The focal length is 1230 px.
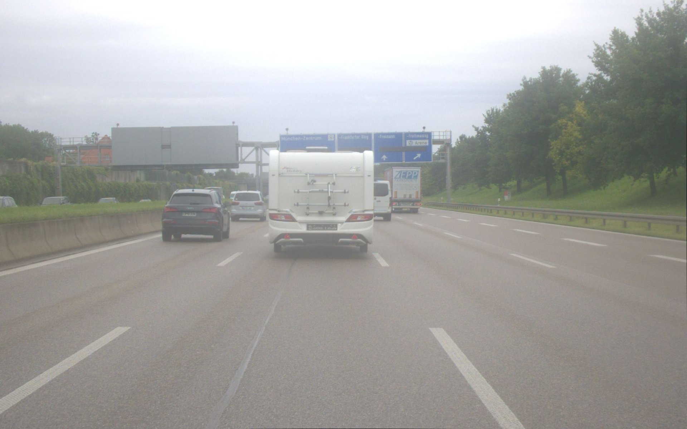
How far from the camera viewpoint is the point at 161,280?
21.2m

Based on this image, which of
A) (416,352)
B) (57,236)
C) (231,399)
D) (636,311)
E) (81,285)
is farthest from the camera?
(57,236)

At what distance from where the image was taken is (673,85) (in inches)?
3101

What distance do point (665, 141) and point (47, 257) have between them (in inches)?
2319

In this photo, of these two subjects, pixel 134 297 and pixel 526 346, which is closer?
pixel 526 346

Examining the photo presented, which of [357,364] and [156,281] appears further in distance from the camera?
[156,281]

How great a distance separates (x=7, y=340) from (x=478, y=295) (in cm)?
821

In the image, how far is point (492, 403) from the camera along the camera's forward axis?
9085mm

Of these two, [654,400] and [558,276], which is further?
[558,276]

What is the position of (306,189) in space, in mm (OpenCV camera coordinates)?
(-773, -458, 27181)

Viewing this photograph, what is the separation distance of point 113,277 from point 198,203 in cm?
1453

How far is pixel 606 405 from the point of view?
8.87 metres

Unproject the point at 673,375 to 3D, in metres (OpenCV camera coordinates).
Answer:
(2.87, 1.42, 10.57)

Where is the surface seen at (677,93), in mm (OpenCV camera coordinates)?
(21770, -7495, 79259)

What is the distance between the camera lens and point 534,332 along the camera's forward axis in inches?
539

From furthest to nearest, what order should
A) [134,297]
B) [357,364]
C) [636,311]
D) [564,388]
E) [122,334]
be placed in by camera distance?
[134,297]
[636,311]
[122,334]
[357,364]
[564,388]

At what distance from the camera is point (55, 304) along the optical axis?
16.5 metres

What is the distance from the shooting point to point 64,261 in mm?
26446

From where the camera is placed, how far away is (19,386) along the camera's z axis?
32.0ft

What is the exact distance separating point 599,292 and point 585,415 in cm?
1113

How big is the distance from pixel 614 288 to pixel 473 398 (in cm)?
1140

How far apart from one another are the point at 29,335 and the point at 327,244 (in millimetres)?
14880

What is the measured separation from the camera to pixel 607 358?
11580 mm
